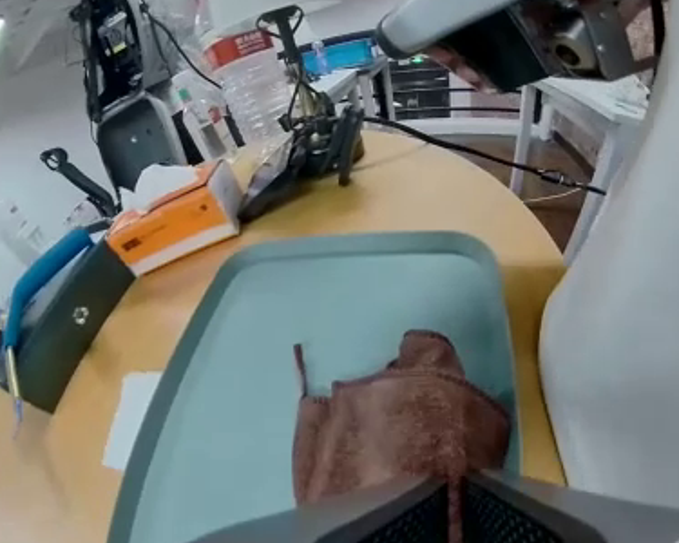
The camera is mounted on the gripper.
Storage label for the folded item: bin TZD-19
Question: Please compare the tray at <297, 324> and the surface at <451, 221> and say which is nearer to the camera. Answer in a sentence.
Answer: The tray at <297, 324> is the nearer one.

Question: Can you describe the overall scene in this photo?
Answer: A wooden-topped round table holds a tray with a crumpled cloth on it, and the dark tips of a gripper reach in from the bottom edge. Behind the tray are a tissue box, plastic bottles and some black equipment with cables. White tables and more equipment can be seen in the background.

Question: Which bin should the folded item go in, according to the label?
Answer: The folded item should go in bin TZD-19.

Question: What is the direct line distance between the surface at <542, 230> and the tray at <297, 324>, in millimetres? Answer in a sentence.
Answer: I'd say 228 mm.

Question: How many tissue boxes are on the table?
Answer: One

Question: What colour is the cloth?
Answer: Brown

